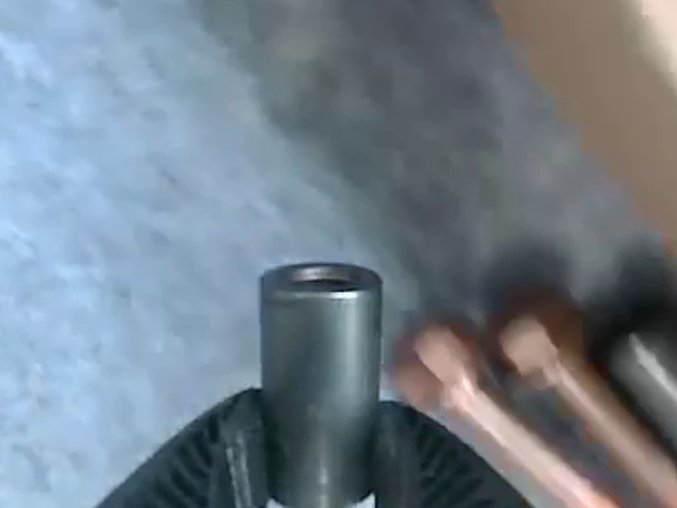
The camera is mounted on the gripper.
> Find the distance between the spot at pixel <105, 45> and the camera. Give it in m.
approximately 0.143 m
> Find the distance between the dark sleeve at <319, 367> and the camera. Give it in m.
approximately 0.110 m
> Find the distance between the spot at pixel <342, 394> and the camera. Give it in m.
approximately 0.112 m
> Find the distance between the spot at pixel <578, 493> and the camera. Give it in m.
approximately 0.141 m
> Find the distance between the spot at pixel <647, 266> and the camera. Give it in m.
approximately 0.143 m
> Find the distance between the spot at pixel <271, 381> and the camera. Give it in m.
approximately 0.114 m
